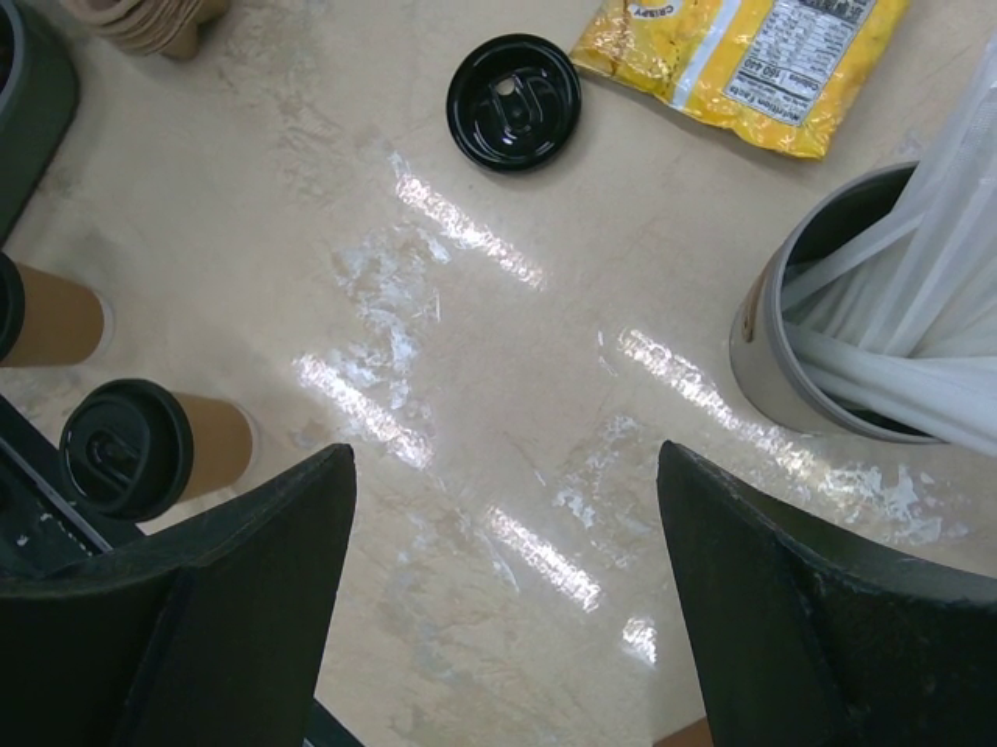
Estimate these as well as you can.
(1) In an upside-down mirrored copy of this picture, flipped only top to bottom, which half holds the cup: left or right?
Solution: Left
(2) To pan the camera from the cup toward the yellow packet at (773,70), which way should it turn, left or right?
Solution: Right
